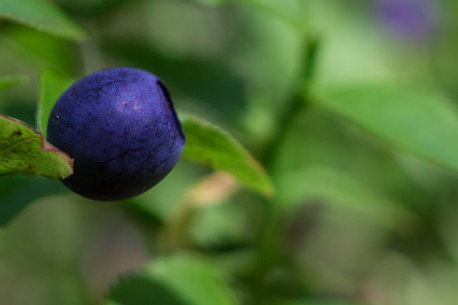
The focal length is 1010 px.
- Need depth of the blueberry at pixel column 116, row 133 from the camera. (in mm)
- 55 mm.
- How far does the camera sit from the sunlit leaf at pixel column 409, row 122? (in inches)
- 2.9 in.
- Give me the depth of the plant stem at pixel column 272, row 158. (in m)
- 0.083 m.
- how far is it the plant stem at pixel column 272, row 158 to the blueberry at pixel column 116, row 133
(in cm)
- 3.0 cm.
